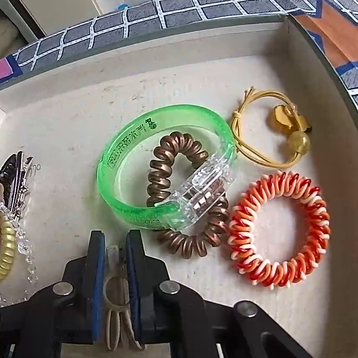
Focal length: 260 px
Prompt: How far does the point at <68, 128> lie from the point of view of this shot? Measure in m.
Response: 0.183 metres from the camera.

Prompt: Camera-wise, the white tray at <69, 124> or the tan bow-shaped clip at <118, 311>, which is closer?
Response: The tan bow-shaped clip is in front.

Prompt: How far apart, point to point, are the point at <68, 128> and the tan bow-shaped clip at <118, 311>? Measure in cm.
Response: It's about 14.0 centimetres.

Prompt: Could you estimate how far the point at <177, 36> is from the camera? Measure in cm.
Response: Looks like 16.9 centimetres.

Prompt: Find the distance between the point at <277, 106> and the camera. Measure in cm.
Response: 14.8 centimetres or so.

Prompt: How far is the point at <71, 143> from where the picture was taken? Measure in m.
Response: I'd say 0.175 metres.

